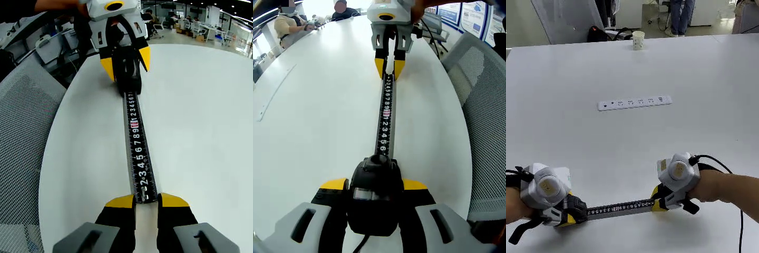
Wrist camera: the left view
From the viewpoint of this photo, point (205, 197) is 4.0 in away.
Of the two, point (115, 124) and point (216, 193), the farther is point (115, 124).
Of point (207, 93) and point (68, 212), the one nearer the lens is point (68, 212).
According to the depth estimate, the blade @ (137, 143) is 6.0 in from the camera.
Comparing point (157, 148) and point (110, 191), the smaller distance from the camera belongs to point (110, 191).
